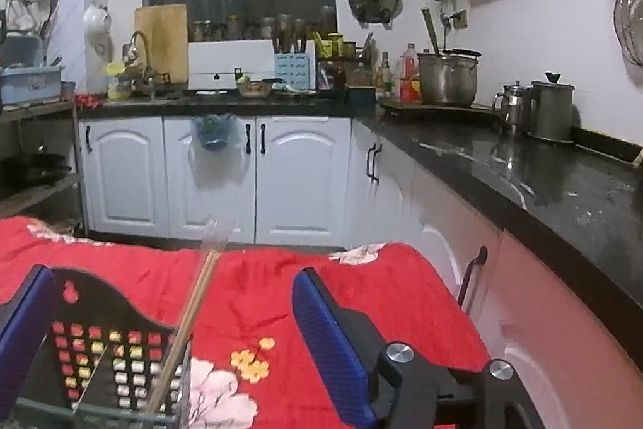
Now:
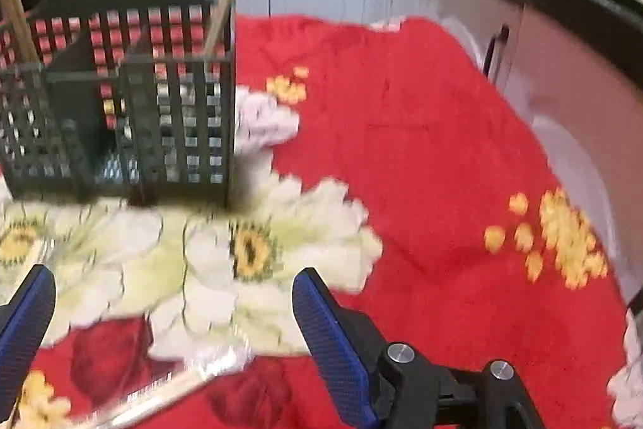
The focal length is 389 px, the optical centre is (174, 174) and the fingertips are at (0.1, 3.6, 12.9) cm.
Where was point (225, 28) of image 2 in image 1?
[182, 355]
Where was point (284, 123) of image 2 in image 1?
[240, 416]
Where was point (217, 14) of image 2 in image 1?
[175, 342]
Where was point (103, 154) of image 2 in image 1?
out of view
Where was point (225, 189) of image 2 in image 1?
out of view
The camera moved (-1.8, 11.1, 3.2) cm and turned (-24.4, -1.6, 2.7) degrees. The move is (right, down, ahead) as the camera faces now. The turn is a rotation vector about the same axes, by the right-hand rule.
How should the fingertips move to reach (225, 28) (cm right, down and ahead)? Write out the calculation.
Same point in image 1: (182, 355)
Lens distortion: too large to triangulate
Estimated depth ≈ 23.5 cm
Right of the camera ≈ 3.3 cm
Down from the camera ≈ -9.4 cm
From the fingertips = (right, down, depth) - fingertips = (3.3, -9.4, 23.5) - (0.1, 3.6, 12.9) = (3.2, -13.0, 10.6) cm
If I closed now, would that point be between the fingertips? no
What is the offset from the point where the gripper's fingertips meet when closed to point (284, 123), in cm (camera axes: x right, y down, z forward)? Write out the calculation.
Same point in image 1: (240, 416)
Lens distortion: too large to triangulate
Estimated depth ≈ 31.5 cm
Right of the camera ≈ 9.3 cm
Down from the camera ≈ -4.2 cm
From the fingertips = (right, down, depth) - fingertips = (9.3, -4.2, 31.5) - (0.1, 3.6, 12.9) = (9.2, -7.8, 18.6) cm
If I closed now, would that point be between the fingertips? no
